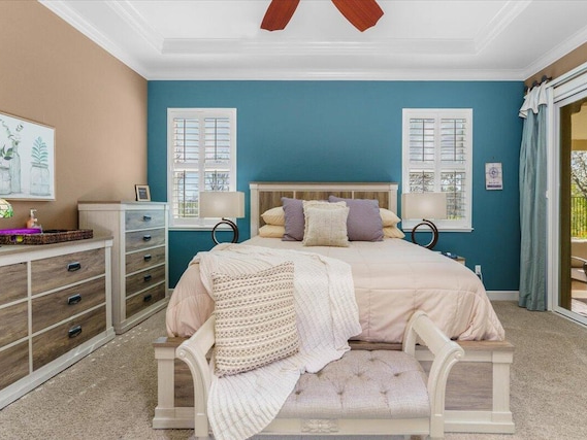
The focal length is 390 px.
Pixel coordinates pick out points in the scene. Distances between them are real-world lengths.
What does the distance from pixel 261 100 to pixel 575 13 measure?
3.07 meters

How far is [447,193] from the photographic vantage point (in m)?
4.71

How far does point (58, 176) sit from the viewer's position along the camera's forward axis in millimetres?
3083

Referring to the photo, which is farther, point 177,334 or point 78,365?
point 78,365

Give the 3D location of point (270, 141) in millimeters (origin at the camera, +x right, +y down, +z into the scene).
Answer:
(-278, -952, 4700)

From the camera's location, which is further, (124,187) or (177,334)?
(124,187)

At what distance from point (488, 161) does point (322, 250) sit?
287cm

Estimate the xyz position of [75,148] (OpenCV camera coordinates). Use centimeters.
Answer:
(-190, -62, 332)

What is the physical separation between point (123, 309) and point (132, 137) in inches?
79.7

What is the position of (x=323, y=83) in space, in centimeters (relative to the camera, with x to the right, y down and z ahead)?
(36, -164, 468)

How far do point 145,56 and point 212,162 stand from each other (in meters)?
1.36

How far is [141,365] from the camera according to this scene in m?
2.66

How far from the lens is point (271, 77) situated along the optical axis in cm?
465

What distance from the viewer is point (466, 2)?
3311 mm

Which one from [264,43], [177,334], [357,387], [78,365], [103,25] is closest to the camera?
[357,387]

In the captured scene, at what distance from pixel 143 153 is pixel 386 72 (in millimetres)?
3058

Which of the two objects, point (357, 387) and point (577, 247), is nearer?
point (357, 387)

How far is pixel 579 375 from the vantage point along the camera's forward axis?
8.54 ft

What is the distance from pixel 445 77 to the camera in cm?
469

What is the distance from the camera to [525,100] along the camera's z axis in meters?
4.52

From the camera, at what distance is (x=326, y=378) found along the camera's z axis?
65.7 inches

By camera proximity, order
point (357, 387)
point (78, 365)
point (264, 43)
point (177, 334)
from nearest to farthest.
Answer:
point (357, 387), point (177, 334), point (78, 365), point (264, 43)

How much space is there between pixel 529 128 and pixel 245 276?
4.03 meters
